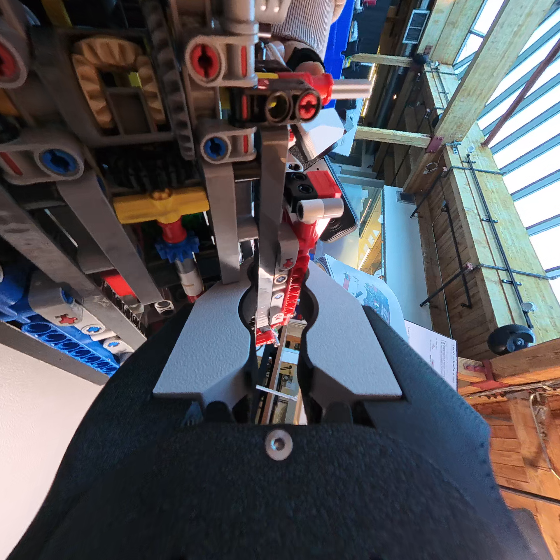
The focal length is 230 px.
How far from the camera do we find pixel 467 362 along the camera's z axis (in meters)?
2.555

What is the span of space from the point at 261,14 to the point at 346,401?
3.80 inches

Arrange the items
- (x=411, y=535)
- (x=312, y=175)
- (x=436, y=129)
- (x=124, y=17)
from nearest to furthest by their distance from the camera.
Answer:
(x=411, y=535)
(x=124, y=17)
(x=312, y=175)
(x=436, y=129)

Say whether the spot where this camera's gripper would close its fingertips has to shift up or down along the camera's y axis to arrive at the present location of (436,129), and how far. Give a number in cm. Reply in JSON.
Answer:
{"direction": "up", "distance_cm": 309.3}

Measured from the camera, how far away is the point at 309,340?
0.258 ft

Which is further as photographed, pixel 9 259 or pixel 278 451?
pixel 9 259

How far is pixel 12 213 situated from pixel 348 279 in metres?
0.498

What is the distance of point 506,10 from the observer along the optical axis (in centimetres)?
346.6

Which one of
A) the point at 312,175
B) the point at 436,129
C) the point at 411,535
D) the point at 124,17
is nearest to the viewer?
the point at 411,535

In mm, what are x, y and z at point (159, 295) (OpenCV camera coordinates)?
(-51, 7, 100)

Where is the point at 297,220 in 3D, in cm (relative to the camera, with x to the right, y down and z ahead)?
(0.7, -2.4, 9.6)

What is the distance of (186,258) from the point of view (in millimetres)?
94

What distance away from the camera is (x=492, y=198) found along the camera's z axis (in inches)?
160.59

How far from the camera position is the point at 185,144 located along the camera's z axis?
0.063 metres

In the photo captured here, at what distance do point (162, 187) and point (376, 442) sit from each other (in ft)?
0.279

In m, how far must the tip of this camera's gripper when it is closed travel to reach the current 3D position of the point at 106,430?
0.117

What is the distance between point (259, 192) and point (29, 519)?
18.6cm

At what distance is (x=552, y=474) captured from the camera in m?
2.079

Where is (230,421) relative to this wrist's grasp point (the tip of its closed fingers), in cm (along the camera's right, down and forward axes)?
(-1.2, 4.8, -9.6)

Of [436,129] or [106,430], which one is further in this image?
[436,129]

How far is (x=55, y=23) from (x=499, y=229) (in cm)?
508.3

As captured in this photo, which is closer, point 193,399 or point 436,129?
point 193,399

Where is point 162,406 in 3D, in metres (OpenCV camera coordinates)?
(-0.030, 0.032, 0.060)

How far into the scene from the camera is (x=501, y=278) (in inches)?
125.12

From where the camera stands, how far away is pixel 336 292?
0.334ft

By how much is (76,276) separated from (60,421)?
3.61 inches

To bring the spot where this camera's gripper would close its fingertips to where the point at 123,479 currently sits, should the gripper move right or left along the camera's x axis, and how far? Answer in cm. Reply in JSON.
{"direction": "left", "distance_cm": 3.0}
